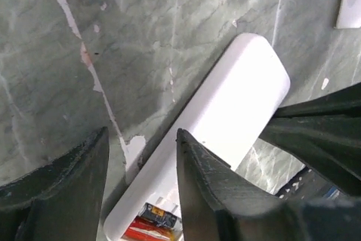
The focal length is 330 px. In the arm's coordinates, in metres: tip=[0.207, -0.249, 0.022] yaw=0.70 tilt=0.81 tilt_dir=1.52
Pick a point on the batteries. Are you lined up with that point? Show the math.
Batteries: pixel (158, 223)
Spot straight below the gripper: (127, 125)
Error right in the image ~ 0.012 m
Error up in the image ~ -0.057 m
Image right, in the arm's axes = (cos(yaw), sin(yaw)) = (cos(0.70), sin(0.70)) = (0.765, 0.644)
Image up, in the arm's axes = (-sin(yaw), cos(yaw)) = (-0.644, 0.765)
Move = error right * image right + error up * image up = 0.012 * (0.765, 0.644) + (-0.057) * (-0.644, 0.765) = (0.046, -0.036) m
Target = tip + move = (0.207, -0.249) + (0.046, -0.036) = (0.253, -0.285) m
Length of the move = sqrt(0.046**2 + (-0.036)**2) = 0.058 m
Lined up (within 0.02 m)? 0.058 >= 0.02, so no
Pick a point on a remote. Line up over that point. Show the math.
Remote: pixel (228, 109)
Spot straight below the gripper: (127, 125)
Error right in the image ~ 0.050 m
Error up in the image ~ 0.004 m
Image right, in the arm's axes = (cos(yaw), sin(yaw)) = (cos(0.70), sin(0.70)) = (0.765, 0.644)
Image up, in the arm's axes = (-sin(yaw), cos(yaw)) = (-0.644, 0.765)
Move = error right * image right + error up * image up = 0.050 * (0.765, 0.644) + 0.004 * (-0.644, 0.765) = (0.036, 0.035) m
Target = tip + move = (0.207, -0.249) + (0.036, 0.035) = (0.243, -0.214) m
Length of the move = sqrt(0.036**2 + 0.035**2) = 0.050 m
Already lined up (within 0.02 m)? 0.050 >= 0.02, so no
